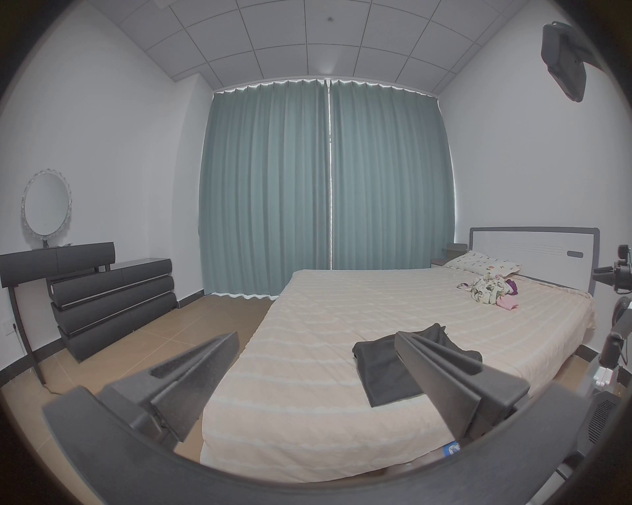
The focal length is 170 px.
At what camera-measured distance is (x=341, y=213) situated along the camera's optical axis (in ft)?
6.23

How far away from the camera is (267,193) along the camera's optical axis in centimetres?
188.1

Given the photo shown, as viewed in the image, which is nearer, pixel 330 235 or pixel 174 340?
pixel 174 340

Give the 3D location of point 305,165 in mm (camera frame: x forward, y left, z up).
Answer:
(1839, 108, 1007)

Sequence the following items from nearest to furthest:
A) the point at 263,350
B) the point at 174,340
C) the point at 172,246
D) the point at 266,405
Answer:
the point at 266,405 < the point at 263,350 < the point at 174,340 < the point at 172,246

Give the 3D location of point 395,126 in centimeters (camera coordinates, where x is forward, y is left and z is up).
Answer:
(177.0, -105.0, 164.0)

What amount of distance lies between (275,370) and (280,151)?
82.85 inches

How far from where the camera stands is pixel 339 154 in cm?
181.6

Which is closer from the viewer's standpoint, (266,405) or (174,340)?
(266,405)

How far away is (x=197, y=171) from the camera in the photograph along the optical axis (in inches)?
70.11

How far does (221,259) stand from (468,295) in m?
2.39

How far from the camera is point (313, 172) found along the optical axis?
6.063ft

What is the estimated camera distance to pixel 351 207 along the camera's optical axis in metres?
1.89

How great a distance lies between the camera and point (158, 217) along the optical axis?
1.40 meters

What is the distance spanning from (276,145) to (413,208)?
5.989 feet

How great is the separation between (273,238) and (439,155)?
2442 millimetres

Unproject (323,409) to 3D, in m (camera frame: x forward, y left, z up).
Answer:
(0.257, -0.017, -0.302)

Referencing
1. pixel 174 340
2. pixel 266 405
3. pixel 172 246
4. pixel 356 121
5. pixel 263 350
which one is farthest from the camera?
pixel 356 121

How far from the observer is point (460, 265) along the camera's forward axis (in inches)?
55.08

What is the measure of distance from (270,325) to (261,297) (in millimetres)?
1555

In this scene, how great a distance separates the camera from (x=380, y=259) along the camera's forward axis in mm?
1953

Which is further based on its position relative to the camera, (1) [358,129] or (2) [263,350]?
(1) [358,129]

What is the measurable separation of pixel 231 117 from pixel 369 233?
2363mm
